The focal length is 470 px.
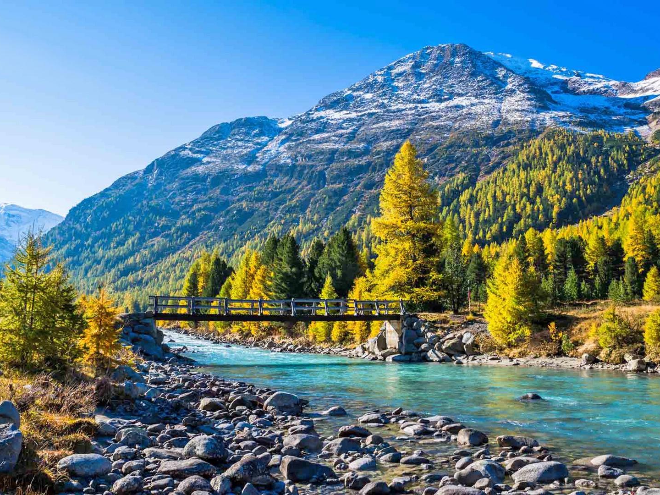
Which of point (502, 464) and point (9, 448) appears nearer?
point (9, 448)

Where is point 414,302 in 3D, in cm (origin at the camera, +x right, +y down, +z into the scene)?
(729, 472, 4008)

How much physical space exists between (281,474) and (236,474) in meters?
1.19

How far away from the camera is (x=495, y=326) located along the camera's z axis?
1335 inches

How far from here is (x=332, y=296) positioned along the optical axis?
5358 centimetres

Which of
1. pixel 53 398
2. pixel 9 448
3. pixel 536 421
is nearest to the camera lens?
pixel 9 448

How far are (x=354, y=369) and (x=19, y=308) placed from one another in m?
20.3

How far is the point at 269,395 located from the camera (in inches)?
672

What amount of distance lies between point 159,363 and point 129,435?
68.0ft

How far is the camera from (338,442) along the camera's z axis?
1067 cm

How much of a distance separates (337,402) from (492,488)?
10031 mm

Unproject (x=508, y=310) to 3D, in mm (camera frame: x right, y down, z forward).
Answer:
(13031, 4557, 33647)

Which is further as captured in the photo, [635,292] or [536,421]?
[635,292]

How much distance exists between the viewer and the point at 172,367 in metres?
27.6

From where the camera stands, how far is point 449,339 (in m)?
35.4

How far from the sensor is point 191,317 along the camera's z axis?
3504 centimetres

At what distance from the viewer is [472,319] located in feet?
125

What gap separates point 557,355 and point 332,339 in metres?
24.3

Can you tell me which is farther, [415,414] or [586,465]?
[415,414]

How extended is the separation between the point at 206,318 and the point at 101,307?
1893 centimetres

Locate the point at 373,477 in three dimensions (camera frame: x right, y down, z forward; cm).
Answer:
(82, 427, 867)

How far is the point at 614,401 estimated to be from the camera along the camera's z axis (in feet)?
54.2

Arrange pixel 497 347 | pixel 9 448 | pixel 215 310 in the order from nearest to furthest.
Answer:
pixel 9 448 → pixel 497 347 → pixel 215 310
